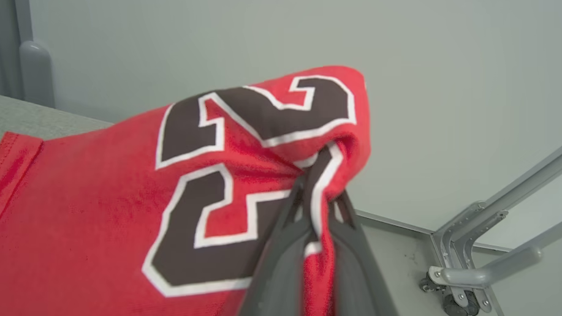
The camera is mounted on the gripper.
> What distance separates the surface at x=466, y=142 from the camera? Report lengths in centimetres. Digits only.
64.4
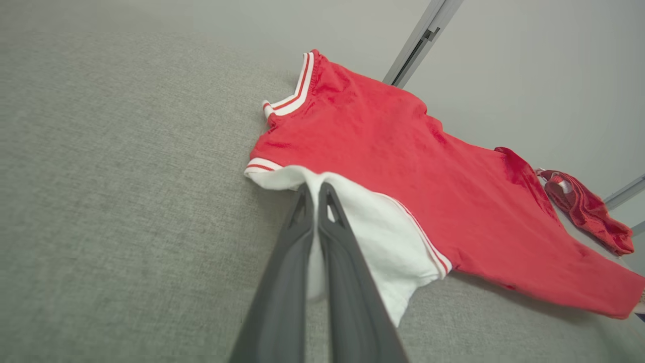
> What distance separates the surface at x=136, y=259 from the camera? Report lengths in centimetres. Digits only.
11.9
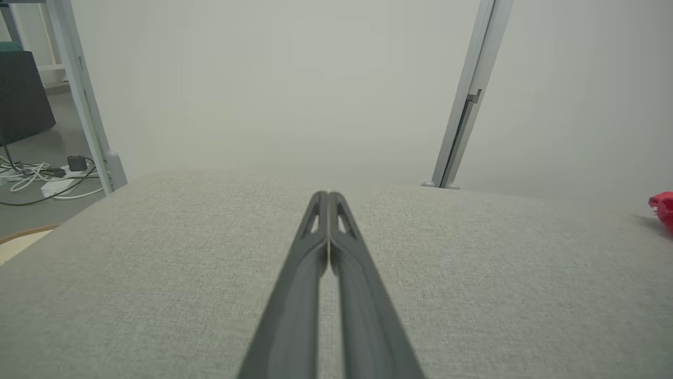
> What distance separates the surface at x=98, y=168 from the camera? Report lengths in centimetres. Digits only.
85.3
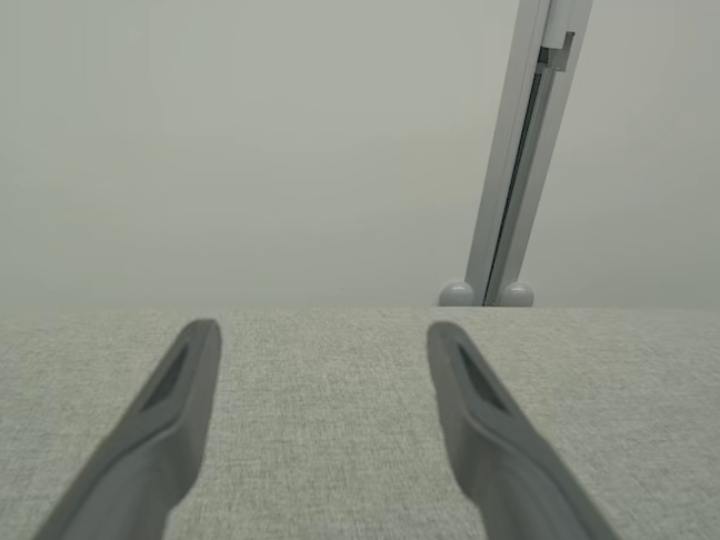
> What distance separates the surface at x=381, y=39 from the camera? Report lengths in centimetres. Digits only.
50.9
